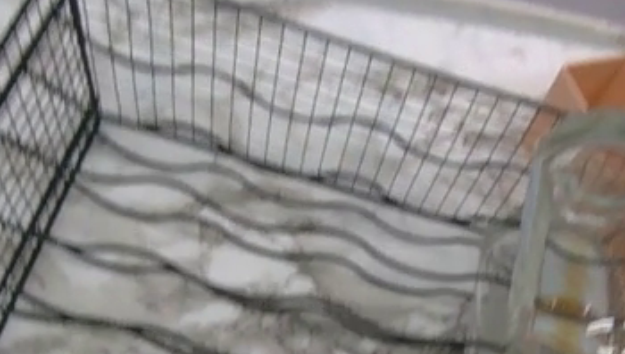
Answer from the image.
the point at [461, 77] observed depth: 643 millimeters
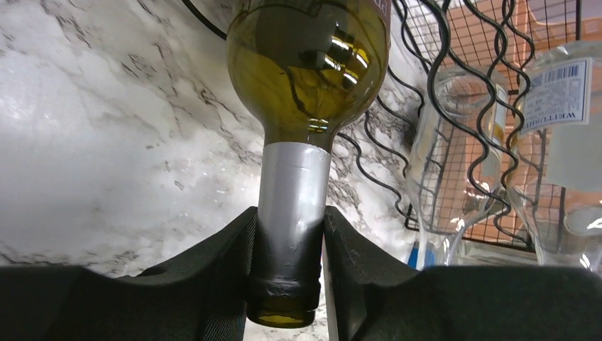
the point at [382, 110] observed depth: 324 millimeters
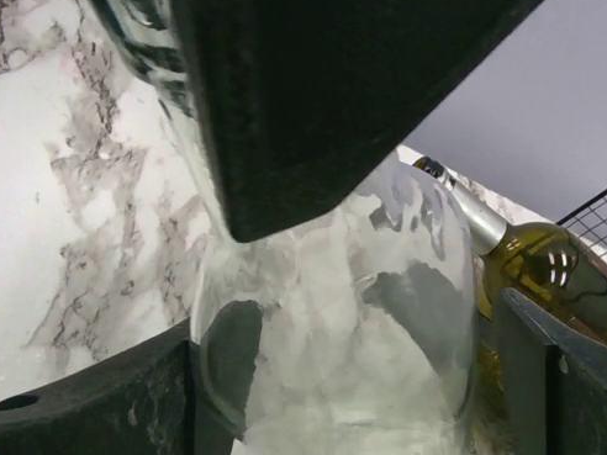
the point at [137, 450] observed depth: 81 millimeters
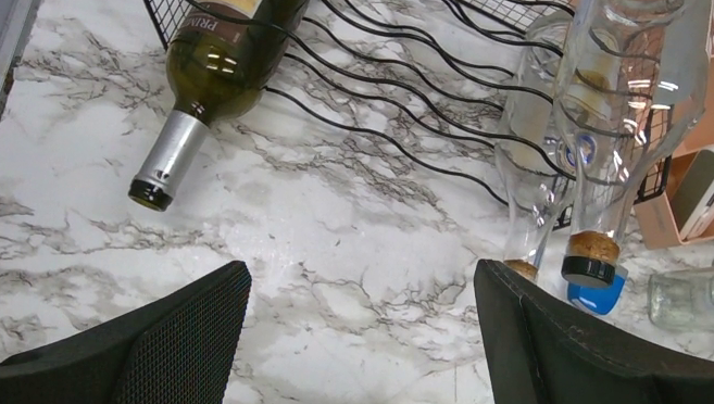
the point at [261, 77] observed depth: 360 millimeters
